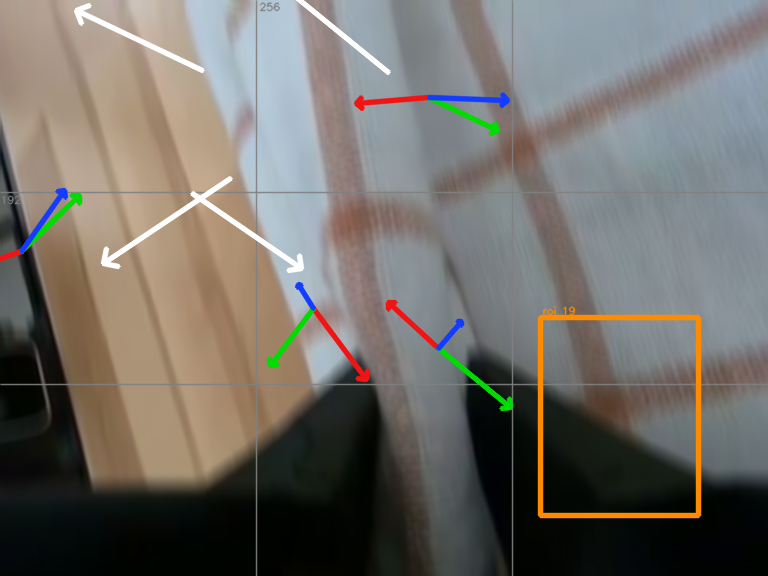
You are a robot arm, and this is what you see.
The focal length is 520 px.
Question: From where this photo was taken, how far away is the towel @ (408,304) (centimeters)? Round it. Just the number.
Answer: 9

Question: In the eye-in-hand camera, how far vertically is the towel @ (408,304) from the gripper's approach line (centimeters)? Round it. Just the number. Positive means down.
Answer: -2

